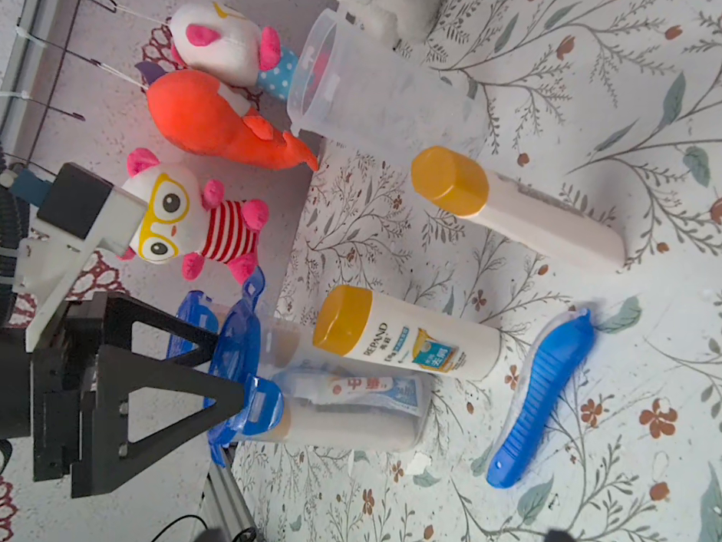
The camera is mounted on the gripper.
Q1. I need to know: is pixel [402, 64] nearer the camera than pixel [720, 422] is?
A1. no

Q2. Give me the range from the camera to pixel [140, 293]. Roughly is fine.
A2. The z-distance from the camera to pixel [140, 293] is 75 centimetres.

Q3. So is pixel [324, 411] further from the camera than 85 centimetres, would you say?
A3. no

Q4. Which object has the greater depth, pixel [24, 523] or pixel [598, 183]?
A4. For pixel [24, 523] versus pixel [598, 183], the deeper object is pixel [24, 523].

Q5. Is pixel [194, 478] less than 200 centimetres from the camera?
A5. yes

